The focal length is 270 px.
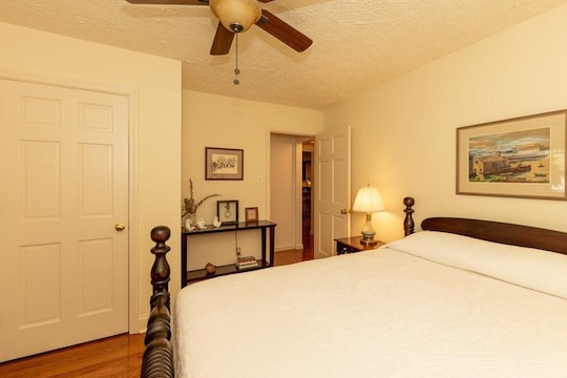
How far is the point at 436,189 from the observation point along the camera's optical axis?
244cm

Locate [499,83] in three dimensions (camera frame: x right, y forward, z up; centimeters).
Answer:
(162, 195, 79)

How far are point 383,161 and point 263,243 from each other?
1.88 m

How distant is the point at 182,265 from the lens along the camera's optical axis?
9.27 feet

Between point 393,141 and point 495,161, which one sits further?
point 393,141

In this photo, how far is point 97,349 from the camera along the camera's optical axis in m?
2.27

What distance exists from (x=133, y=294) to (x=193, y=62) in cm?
214

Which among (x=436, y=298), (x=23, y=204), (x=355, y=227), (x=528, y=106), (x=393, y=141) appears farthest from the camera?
(x=355, y=227)

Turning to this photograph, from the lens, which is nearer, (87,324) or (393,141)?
(87,324)

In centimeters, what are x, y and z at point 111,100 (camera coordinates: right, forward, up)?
(-142, 234, 74)

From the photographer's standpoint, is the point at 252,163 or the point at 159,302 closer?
the point at 159,302

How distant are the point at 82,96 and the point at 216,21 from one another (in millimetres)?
1244

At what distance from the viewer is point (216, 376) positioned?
2.74 feet

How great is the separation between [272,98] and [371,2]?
210 cm

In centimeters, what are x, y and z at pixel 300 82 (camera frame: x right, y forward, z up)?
(20, 300, 118)

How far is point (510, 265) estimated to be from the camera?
1498 millimetres

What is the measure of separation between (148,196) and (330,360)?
2121 millimetres

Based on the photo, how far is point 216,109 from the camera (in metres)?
3.55

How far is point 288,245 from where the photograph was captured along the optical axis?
5.16 metres

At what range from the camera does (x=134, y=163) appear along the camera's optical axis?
241cm

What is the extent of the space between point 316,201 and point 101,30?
120 inches

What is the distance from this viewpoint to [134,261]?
2.44 metres

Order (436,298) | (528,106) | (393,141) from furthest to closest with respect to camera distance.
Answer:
(393,141) → (528,106) → (436,298)
